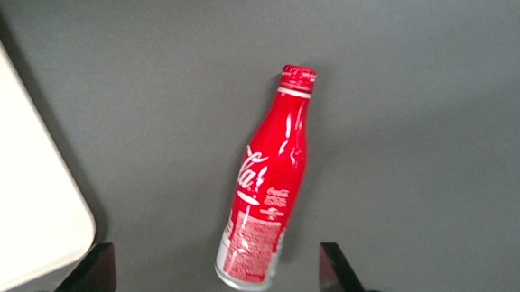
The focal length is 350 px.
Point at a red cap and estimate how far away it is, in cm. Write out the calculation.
Position in the image: (296, 77)
Edges: (281, 74), (314, 81)
Span in the image = √((314 − 281)² + (81 − 74)²) = 34 px
True span ≈ 2.6 cm
Depth = focal length × true span / span in the image = 350 × 2.6 / 34 = 26.8 cm
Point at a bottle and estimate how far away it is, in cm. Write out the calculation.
Position in the image: (272, 169)
Edges: (240, 289), (299, 67)
Span in the image = √((299 − 240)² + (289 − 67)²) = 230 px
True span ≈ 18.6 cm
Depth = focal length × true span / span in the image = 350 × 18.6 / 230 = 28.3 cm
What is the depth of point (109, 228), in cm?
32.9
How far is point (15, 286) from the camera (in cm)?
33.6
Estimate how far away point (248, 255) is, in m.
0.28
